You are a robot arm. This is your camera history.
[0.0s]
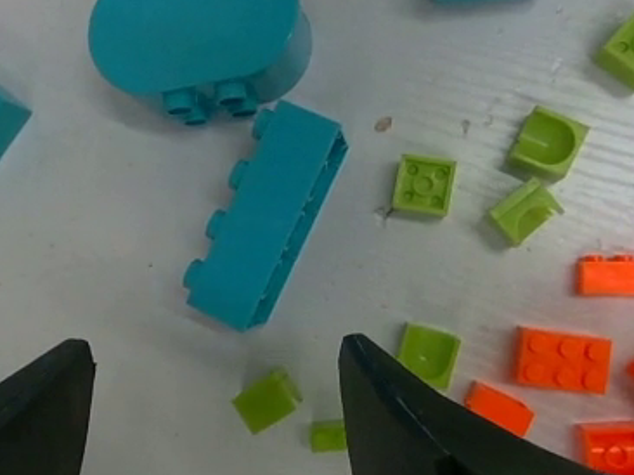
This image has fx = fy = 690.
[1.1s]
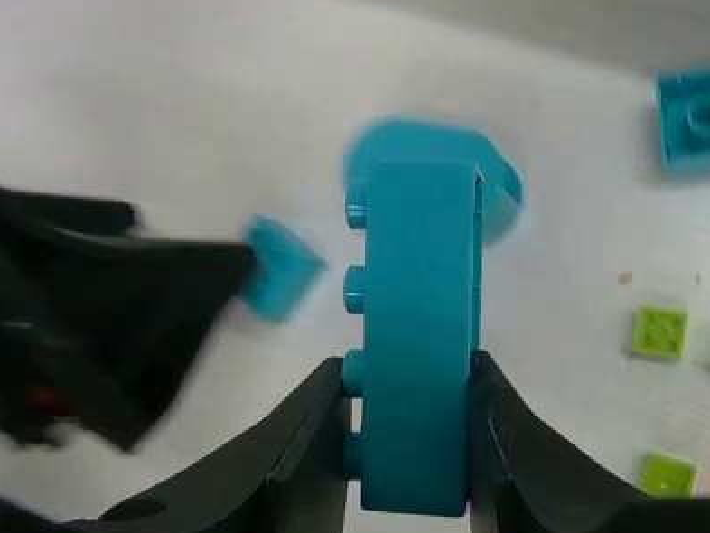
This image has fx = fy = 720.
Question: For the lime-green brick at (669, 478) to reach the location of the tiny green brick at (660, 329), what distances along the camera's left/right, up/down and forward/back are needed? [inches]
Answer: 0 to the left, 2 up and 0 forward

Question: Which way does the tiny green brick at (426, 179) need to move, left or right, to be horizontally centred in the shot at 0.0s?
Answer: left

